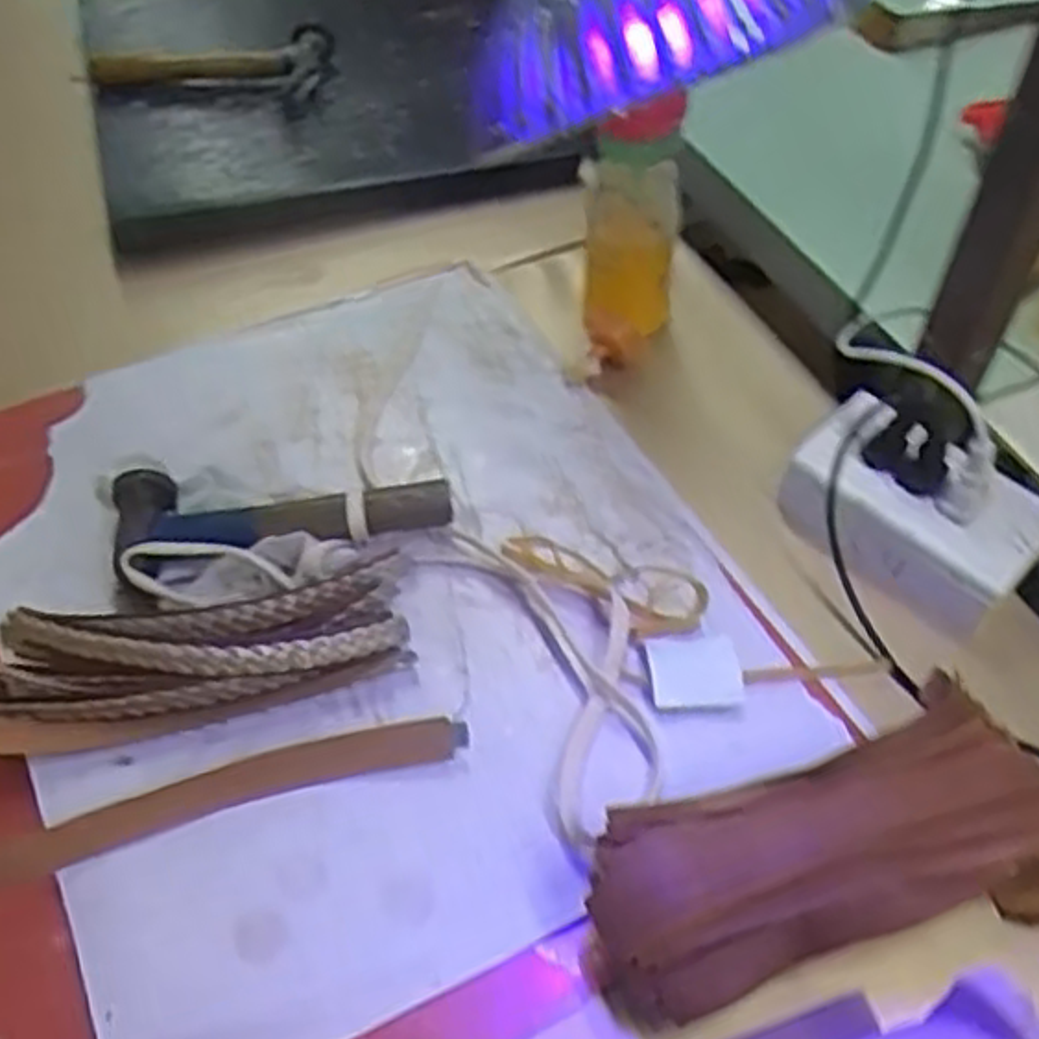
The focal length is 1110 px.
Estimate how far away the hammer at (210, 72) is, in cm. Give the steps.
Opposite edges: (90, 83), (334, 46)
True size parallel to the image plane ≈ 17.2 cm
Size in the image = √((334 − 90)² + (83 − 46)²) = 247 px
Depth = focal length × true size ÷ size in the image = 1110 × 17.2 ÷ 247 = 77.3 cm
